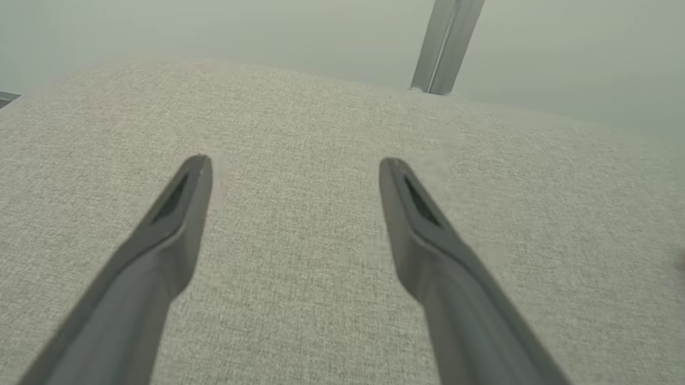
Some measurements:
what depth is the point at (x=598, y=245) at
(A) 0.086 m
(B) 0.158 m
(C) 0.291 m
Answer: C
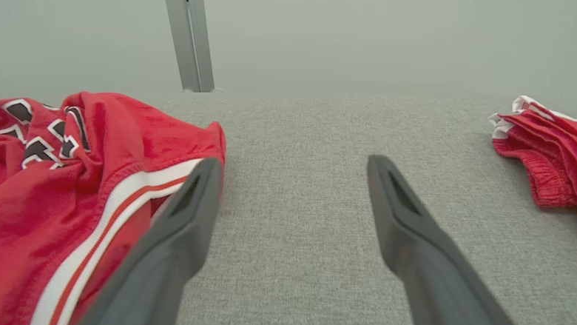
what depth is the point at (x=193, y=118) at
(A) 0.667 m
(B) 0.392 m
(C) 1.930 m
(D) 1.134 m
Answer: B
